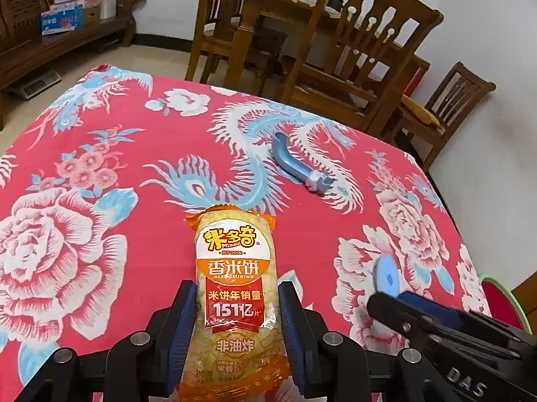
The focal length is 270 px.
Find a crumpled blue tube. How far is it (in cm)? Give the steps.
Location: (297, 166)
Opposite edges: (271, 140), (328, 192)
Apparent span = √((328 - 271)² + (192 - 140)²) = 77 px
Real span ≈ 7.4 cm
Distance = focal length · real span / apparent span = 270 · 7.4 / 77 = 25.9 cm
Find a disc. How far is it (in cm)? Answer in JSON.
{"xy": [387, 275], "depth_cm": 19.9}
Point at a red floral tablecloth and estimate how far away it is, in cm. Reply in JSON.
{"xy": [43, 166], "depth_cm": 18.0}
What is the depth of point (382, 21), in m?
0.588
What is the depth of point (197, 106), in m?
0.299
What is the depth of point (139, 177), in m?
0.201
